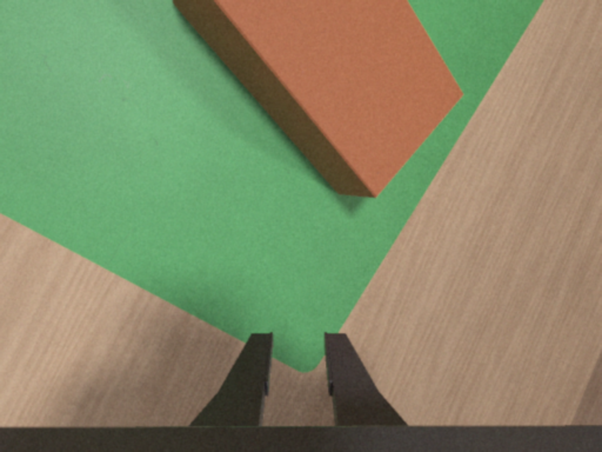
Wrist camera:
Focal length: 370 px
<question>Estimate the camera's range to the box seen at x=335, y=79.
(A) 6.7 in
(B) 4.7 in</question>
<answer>(A) 6.7 in</answer>
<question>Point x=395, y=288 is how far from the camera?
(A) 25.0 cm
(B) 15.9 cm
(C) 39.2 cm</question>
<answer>(A) 25.0 cm</answer>
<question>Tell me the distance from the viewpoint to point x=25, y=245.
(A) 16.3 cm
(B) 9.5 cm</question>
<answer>(A) 16.3 cm</answer>
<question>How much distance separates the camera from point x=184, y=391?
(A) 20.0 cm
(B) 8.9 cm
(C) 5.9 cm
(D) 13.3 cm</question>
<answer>(A) 20.0 cm</answer>
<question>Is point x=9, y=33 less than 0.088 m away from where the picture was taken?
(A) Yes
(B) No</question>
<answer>(B) No</answer>
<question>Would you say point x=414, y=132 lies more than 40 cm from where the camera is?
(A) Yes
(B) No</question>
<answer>(B) No</answer>
